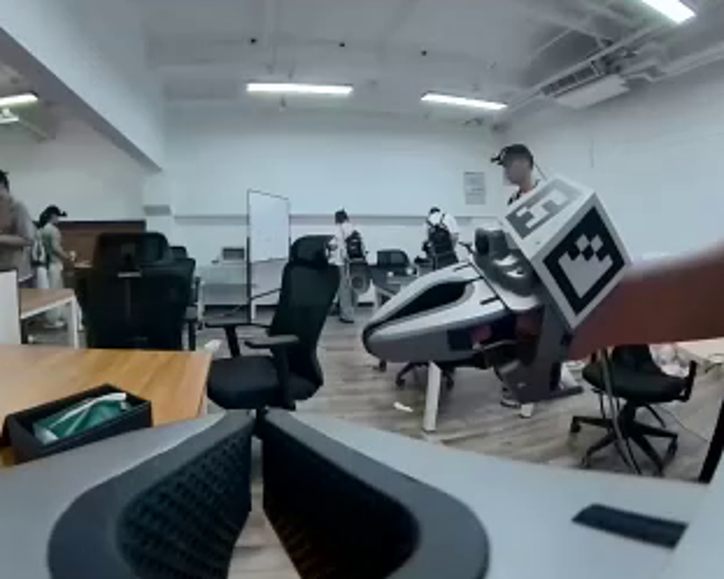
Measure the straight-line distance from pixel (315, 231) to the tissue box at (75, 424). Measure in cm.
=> 469.2 cm
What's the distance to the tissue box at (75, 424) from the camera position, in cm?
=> 40.3 cm
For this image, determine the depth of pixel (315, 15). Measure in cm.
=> 299.0 cm
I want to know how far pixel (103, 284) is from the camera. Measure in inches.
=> 46.6 in
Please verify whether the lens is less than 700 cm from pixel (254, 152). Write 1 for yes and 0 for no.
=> 1
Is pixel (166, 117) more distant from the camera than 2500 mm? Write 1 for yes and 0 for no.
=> 1
